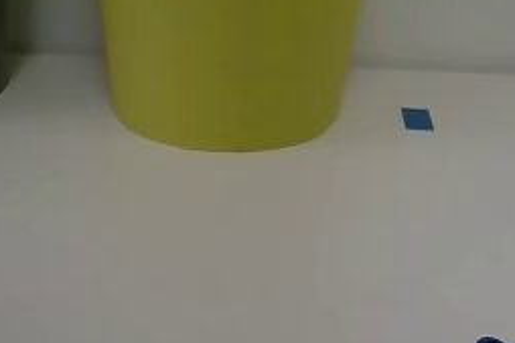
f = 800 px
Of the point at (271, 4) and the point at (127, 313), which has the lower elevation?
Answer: Of the point at (271, 4) and the point at (127, 313), the point at (127, 313) is lower.
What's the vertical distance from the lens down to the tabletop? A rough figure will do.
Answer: The camera is 21 cm above the tabletop.
